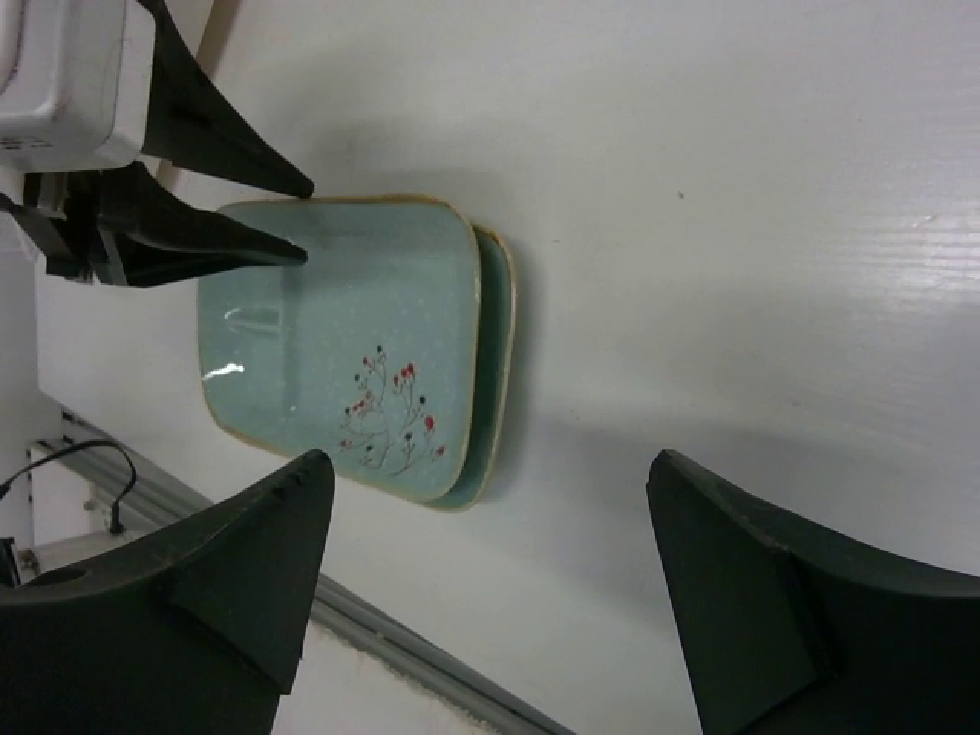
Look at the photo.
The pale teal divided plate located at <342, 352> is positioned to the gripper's left.
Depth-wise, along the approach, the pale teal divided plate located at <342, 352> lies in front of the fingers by 13 centimetres.
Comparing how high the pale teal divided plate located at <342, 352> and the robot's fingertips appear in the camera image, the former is higher.
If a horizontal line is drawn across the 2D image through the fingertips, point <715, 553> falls below it.
